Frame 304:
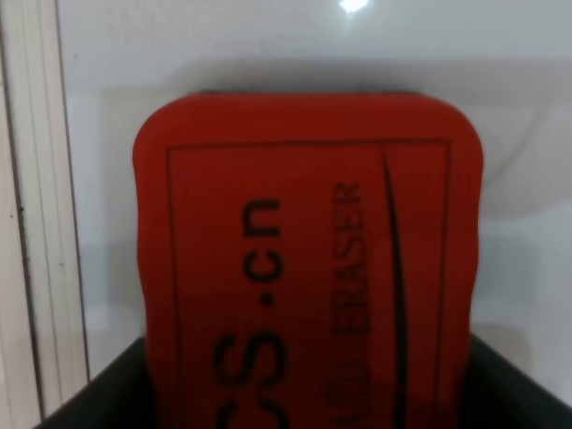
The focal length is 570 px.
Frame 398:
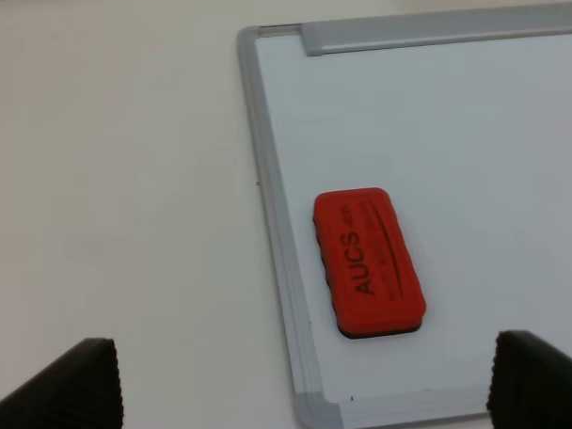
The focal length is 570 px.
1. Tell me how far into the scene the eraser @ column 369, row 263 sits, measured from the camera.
398 mm.
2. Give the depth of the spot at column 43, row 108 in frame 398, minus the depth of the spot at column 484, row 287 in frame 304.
402 mm.
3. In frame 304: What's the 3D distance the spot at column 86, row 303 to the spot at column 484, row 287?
80 mm.
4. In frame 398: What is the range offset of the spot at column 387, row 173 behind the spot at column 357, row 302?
95 mm.
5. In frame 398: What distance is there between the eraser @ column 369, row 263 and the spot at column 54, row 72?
360 mm.
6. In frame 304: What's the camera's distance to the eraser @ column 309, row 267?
87 mm.
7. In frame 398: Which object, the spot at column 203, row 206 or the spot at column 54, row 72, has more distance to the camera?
The spot at column 54, row 72.
